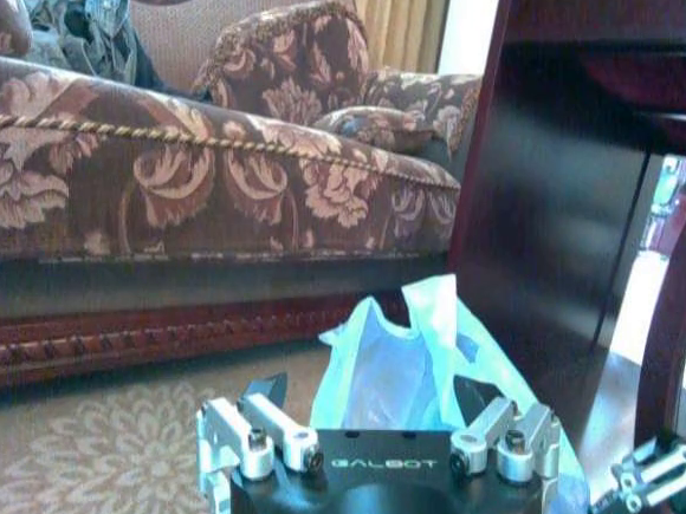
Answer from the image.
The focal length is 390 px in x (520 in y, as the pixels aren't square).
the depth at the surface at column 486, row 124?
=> Close to 69.9 centimeters.
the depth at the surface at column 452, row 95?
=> Close to 137.0 centimeters.
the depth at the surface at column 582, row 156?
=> Close to 96.5 centimeters.
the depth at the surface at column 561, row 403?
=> Close to 100.6 centimeters.
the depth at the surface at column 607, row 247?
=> Close to 122.3 centimeters.
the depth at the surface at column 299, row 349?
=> Close to 110.0 centimeters.
